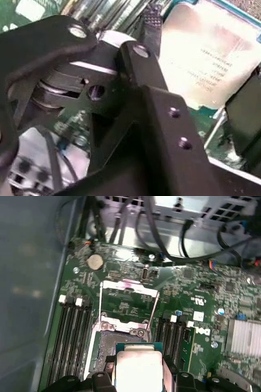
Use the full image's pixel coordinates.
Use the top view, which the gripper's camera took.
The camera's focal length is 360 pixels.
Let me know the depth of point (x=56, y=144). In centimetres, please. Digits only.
25.0
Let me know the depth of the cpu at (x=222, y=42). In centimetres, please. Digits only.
13.5
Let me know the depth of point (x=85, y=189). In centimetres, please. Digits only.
6.7
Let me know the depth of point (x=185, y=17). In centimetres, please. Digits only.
13.2
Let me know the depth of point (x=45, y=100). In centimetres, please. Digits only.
10.2
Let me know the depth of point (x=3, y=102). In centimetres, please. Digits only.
7.3
